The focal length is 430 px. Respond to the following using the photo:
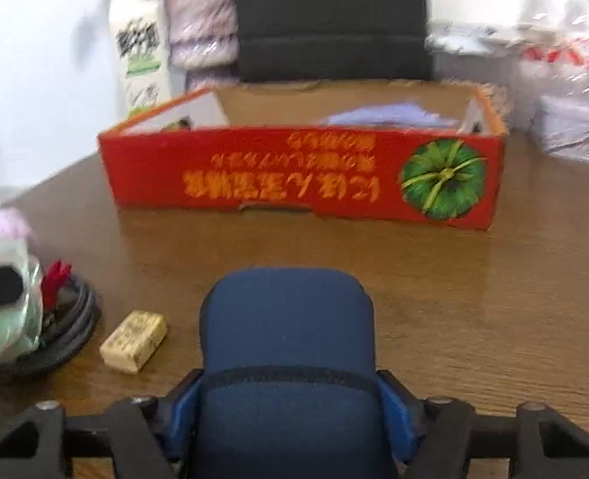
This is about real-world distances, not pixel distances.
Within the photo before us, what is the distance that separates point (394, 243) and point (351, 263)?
3.9cm

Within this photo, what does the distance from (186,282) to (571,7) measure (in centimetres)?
60.8

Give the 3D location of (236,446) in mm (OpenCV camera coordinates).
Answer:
(-15, 52, 99)

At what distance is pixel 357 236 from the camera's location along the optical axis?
0.296 meters

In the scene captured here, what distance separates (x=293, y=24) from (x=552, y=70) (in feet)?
1.152

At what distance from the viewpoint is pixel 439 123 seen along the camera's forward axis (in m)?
0.325

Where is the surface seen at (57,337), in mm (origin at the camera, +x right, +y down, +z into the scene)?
(-128, 51, 203)

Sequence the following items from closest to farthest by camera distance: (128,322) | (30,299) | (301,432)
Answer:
1. (301,432)
2. (30,299)
3. (128,322)

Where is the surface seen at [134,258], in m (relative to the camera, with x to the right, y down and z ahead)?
(-0.115, 0.012, 0.297)

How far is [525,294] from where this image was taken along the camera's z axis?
0.225 m

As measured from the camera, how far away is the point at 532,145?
1.571ft

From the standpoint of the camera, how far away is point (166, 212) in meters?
0.362

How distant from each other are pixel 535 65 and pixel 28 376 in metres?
0.620

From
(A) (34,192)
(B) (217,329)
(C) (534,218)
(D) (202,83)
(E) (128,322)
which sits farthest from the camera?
(D) (202,83)

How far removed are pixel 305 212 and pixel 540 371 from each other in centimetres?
21.0

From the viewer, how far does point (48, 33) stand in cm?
79.4

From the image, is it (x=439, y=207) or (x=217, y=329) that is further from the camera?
(x=439, y=207)

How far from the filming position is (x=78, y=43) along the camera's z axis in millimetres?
782

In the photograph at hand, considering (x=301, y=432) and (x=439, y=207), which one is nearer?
(x=301, y=432)

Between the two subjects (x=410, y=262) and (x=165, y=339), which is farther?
(x=410, y=262)

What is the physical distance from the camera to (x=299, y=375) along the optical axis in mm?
116

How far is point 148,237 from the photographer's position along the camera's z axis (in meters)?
0.326

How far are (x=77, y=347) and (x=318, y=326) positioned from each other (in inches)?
5.90
